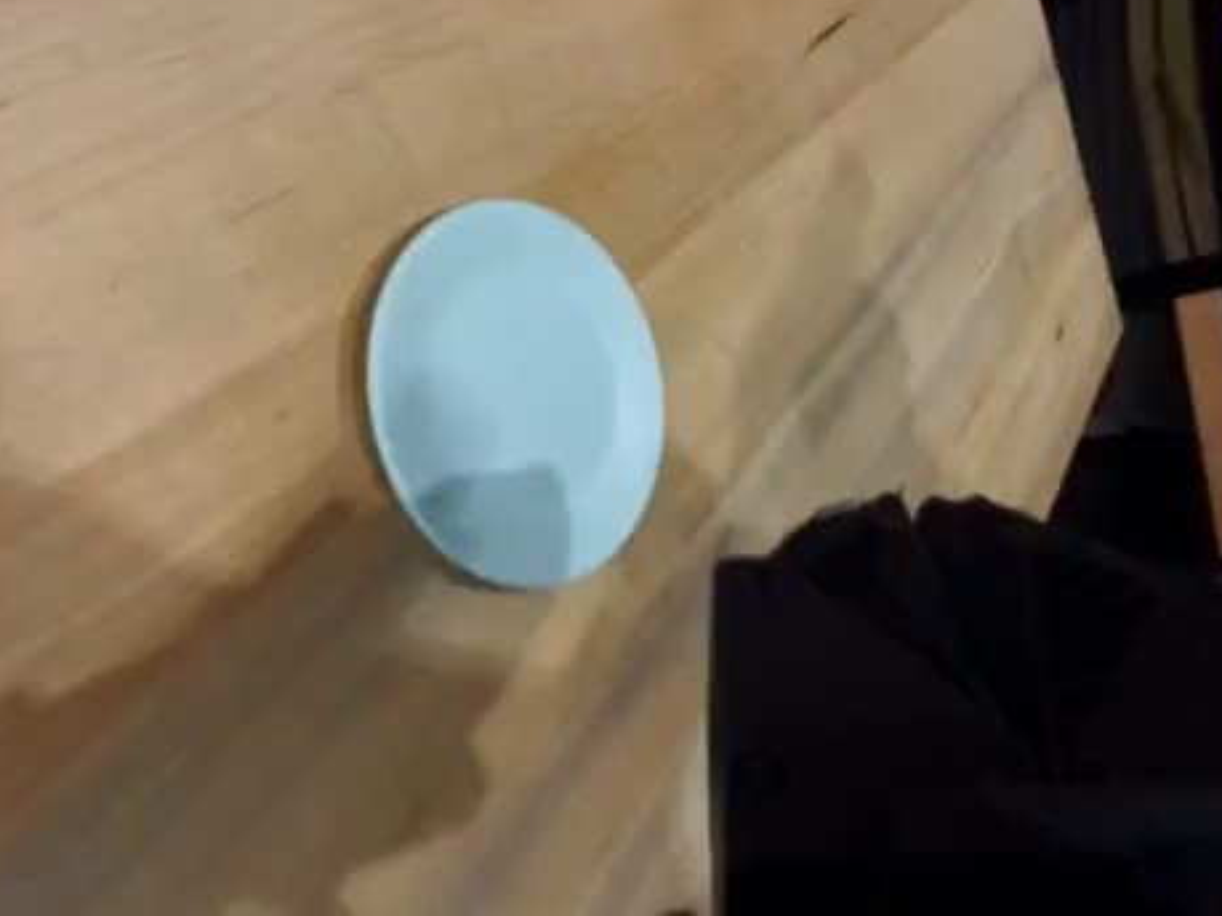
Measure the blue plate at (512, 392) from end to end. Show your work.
Physical span ≈ 11.3 cm
Edges: (513, 203), (513, 587)
Apparent span = 587 − 203 = 384 px
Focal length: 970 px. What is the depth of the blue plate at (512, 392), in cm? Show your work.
Depth = focal length × physical span / apparent span = 970 × 11.3 / 384 = 28.5 cm
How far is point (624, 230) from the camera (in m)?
0.339
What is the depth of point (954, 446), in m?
0.542
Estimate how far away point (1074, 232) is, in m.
0.744
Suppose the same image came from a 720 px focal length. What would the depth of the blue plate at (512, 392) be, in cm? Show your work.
Depth = focal length × physical span / apparent span = 720 × 11.3 / 384 = 21.2 cm
